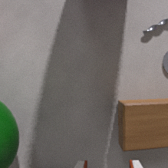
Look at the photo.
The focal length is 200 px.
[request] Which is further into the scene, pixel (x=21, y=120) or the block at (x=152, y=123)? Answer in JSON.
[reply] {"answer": "pixel (x=21, y=120)"}
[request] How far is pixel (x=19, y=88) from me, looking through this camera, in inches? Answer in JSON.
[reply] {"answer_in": 6.4}
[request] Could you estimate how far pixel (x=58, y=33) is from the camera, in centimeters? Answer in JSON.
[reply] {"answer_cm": 16.2}
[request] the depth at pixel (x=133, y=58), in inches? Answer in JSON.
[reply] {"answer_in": 6.4}
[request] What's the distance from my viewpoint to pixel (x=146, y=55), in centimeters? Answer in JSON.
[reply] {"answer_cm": 16.2}
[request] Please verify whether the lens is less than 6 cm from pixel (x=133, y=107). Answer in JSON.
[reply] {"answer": false}
